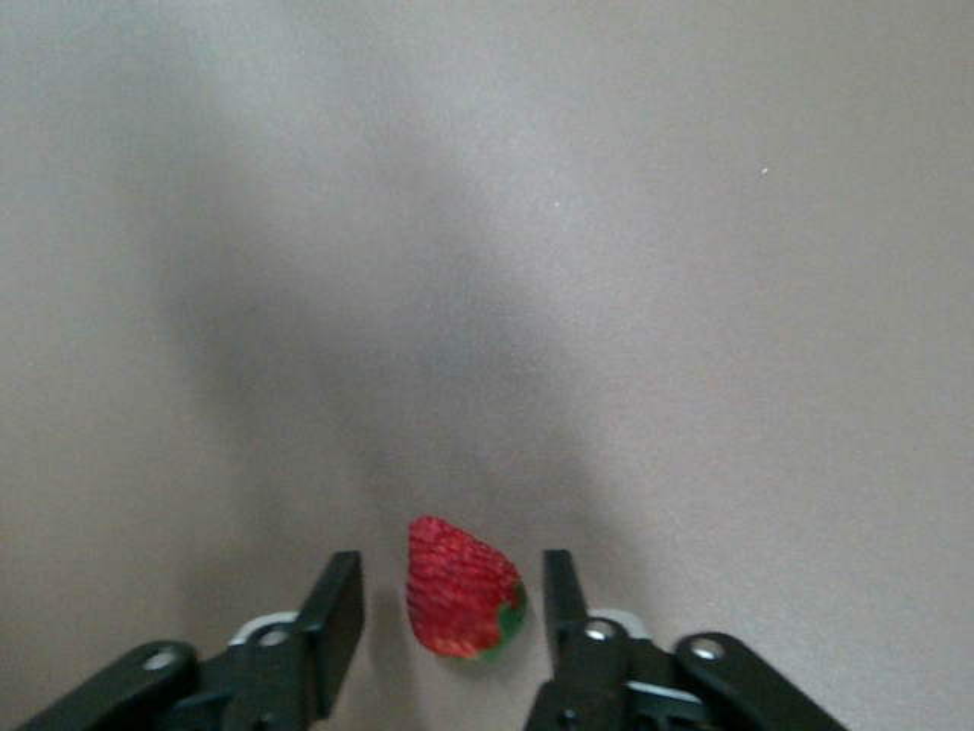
Q1. How wide is the red strawberry, for grasping purposes, in inches? Digits only.
A1. 1.2

Q2. How far is the red strawberry from where the picture was taken, in inches? Digits only.
A2. 6.2

